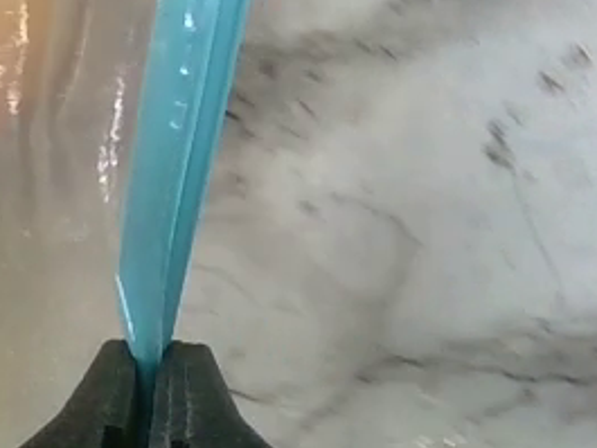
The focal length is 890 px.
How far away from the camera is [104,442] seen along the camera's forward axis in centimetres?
9.6

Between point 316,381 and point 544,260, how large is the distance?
6.0 centimetres

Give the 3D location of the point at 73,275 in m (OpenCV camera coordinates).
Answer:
(-0.062, 0.014, 0.239)

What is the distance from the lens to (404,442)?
0.697 feet

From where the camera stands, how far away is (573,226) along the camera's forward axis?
19.9 cm

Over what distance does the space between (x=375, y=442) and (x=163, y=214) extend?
10.4 cm

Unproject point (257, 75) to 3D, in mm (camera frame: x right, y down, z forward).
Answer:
(-10, -36, 218)

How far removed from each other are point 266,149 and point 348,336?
0.049 metres

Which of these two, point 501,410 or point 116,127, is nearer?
point 501,410

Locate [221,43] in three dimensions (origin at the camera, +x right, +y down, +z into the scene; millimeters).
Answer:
(-12, -27, 133)

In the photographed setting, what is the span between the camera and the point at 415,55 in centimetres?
20.6

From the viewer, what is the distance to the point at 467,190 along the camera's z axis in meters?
0.205

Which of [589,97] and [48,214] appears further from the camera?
[48,214]

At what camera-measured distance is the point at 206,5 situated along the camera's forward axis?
132 mm

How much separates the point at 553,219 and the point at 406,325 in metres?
0.040

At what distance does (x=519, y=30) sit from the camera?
20.0 cm

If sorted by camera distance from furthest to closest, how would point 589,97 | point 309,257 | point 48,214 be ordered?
point 48,214, point 309,257, point 589,97

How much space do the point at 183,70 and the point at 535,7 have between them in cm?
9.7

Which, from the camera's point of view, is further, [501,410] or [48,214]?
[48,214]

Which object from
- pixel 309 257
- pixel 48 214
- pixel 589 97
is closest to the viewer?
pixel 589 97

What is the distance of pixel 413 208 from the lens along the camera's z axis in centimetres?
20.9

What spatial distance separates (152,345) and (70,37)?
0.123 m

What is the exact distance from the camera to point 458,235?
206 mm
